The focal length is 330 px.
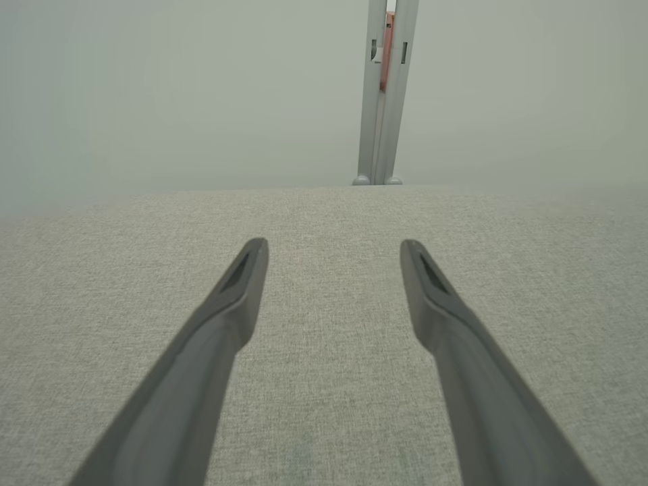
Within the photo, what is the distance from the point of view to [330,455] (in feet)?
0.52

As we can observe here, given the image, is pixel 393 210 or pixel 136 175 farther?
pixel 136 175

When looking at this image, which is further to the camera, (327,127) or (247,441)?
(327,127)

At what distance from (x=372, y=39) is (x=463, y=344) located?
63.0 cm

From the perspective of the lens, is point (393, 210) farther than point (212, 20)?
No

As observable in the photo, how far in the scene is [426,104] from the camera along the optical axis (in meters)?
0.63

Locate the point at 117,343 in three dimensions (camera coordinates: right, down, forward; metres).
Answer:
(-0.130, 0.063, 0.205)

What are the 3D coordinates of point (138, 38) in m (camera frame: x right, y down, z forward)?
(-0.316, -0.350, 0.536)

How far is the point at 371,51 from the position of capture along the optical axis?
0.58m

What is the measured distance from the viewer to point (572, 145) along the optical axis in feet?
2.32

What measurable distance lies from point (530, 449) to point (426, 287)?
42 millimetres

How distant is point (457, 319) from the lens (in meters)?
0.08

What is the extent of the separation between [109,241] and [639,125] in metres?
1.01

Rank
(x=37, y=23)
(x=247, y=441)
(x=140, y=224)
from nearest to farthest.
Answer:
(x=247, y=441)
(x=140, y=224)
(x=37, y=23)

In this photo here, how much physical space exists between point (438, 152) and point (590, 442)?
0.62 m

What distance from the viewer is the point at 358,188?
40.4 centimetres

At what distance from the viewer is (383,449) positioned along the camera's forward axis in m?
0.16

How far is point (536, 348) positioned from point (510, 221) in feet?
0.52

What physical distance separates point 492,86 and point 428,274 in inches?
26.70

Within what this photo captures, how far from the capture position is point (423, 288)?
0.09 m

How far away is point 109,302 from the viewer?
234 millimetres

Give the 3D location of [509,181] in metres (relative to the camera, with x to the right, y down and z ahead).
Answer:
(0.426, -0.143, 0.747)

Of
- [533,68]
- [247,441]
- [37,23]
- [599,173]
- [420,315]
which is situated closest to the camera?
[420,315]
